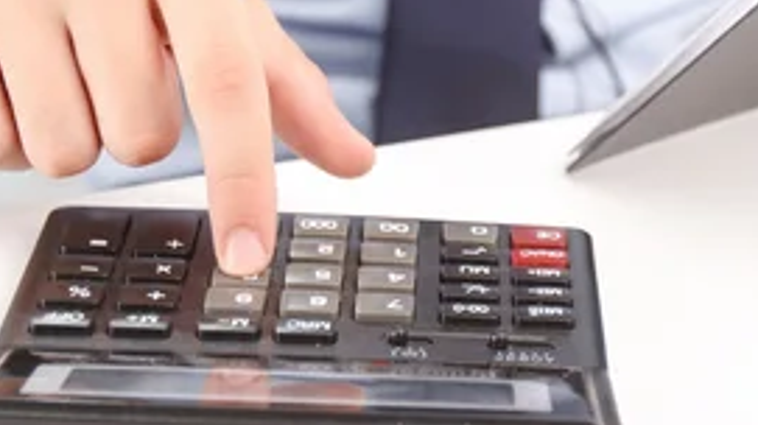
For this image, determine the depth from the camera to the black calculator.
64.5 cm

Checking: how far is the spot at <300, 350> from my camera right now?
64.3 cm

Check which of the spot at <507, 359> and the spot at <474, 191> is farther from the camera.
the spot at <474, 191>

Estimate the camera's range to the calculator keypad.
67.7 cm

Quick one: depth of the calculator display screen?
61.9 cm

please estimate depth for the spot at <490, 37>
98.1 cm

